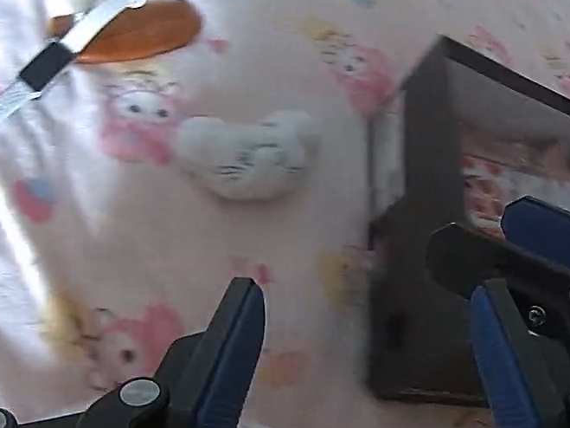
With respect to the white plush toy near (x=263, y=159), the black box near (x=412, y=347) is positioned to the right in the frame.
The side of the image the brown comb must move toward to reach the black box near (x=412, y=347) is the right.
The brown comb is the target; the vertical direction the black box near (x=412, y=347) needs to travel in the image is up.
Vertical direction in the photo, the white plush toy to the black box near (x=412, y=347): down.
